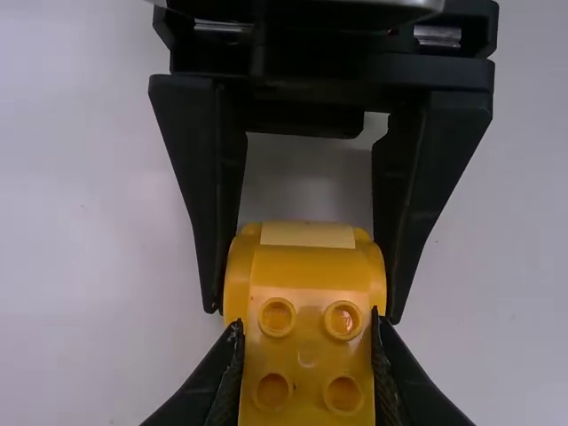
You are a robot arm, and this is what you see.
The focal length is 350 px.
Q1. The spot at (201,139) vs the spot at (429,239), which is nearer the lens? Format: JSON
A1. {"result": "spot at (201,139)"}

Q2. Along the viewing direction, how far away is the spot at (475,214) in cm? Format: JSON
A2. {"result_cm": 16.2}

Q3. Which is nearer in depth, the spot at (443,274) or the spot at (252,324)? Format: JSON
A3. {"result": "spot at (252,324)"}

Q4. Based on this photo, what's the distance between the spot at (201,139) and the spot at (252,324) in cm? Format: JSON
A4. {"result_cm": 5.4}

Q5. How much distance separates the camera from the spot at (43,238) in cm? Format: JSON
A5. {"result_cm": 15.1}

